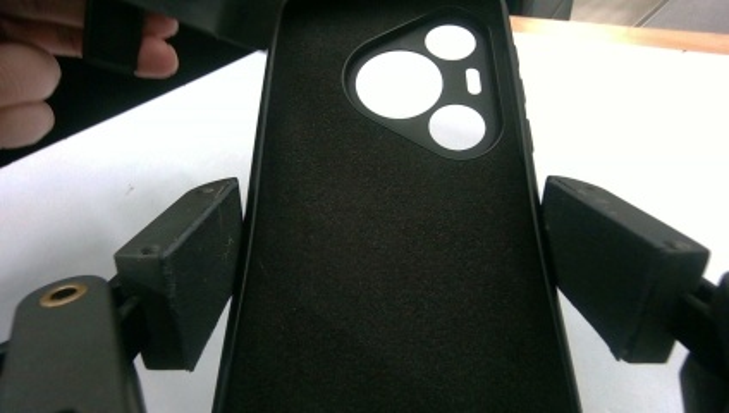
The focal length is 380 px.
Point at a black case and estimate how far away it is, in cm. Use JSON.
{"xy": [396, 317], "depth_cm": 8.1}
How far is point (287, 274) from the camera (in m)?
0.09
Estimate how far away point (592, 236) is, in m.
0.07
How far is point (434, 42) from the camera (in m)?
0.12
